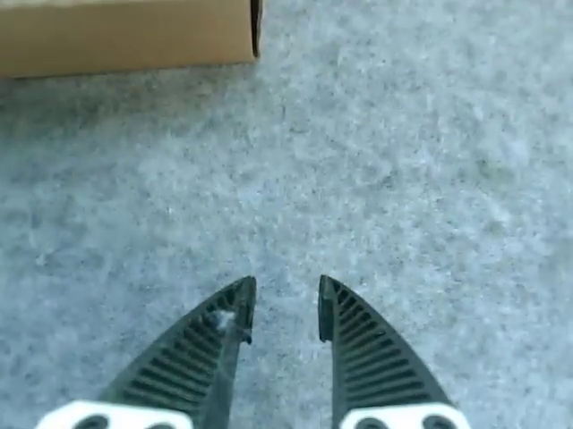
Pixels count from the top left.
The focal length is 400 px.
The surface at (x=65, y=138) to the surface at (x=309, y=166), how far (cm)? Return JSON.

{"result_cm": 9.3}

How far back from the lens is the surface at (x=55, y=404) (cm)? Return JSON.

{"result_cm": 13.0}

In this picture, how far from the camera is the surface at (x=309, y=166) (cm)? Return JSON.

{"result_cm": 15.5}

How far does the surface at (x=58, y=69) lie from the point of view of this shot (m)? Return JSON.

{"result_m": 0.157}

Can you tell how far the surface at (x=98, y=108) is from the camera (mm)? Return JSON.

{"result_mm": 158}

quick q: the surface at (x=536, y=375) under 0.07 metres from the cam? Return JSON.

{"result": false}

